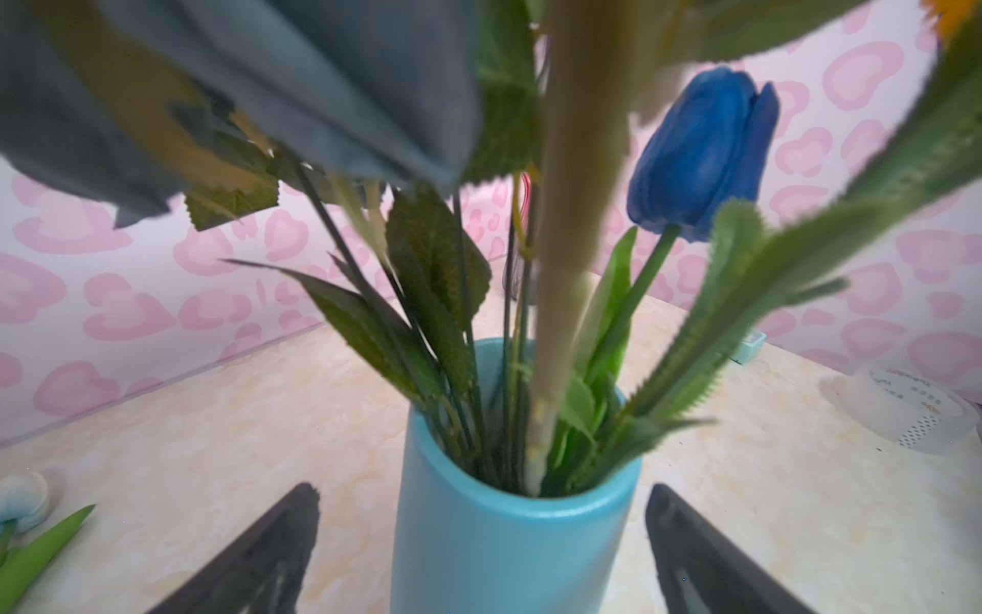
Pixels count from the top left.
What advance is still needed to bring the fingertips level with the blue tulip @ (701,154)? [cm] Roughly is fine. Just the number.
5
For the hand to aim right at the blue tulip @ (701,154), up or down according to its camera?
up
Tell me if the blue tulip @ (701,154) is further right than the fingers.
Yes.
